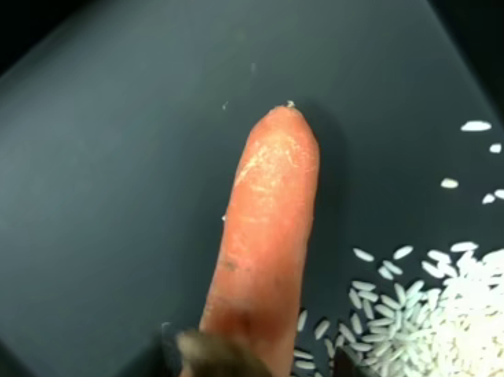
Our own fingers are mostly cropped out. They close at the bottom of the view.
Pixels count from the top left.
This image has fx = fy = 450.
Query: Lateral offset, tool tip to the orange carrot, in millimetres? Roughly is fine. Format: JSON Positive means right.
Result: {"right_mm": 1}
